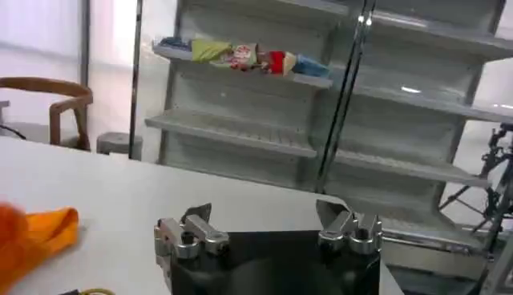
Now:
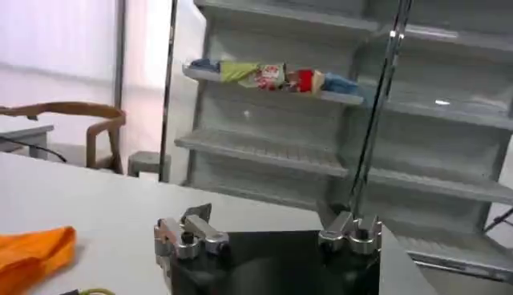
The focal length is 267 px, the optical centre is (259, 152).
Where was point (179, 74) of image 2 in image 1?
[150, 52]
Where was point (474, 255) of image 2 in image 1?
[428, 229]
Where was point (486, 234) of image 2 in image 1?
[441, 211]
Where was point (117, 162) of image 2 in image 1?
[84, 142]
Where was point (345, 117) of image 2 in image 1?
[316, 100]
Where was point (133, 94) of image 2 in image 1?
[101, 72]
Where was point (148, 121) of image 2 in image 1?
[118, 100]
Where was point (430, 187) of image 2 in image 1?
[392, 168]
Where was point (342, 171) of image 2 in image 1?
[312, 152]
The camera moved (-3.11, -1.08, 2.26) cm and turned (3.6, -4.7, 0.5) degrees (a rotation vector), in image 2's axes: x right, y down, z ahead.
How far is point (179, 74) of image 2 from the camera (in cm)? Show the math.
In image 1: (150, 52)
Lens distortion: small
With the camera's turn undone = (150, 52) rotated by (-3.6, 4.7, -0.5) degrees = (176, 74)
Shift in x = 176 − 179 = -3 px, too small to triangulate
Depth ≈ 132.5 cm
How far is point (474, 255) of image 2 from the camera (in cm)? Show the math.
In image 1: (428, 229)
Lens distortion: small
With the camera's turn undone = (428, 229) rotated by (-3.6, 4.7, -0.5) degrees = (465, 251)
Shift in x = 465 − 474 = -9 px, too small to triangulate
Depth ≈ 131.4 cm
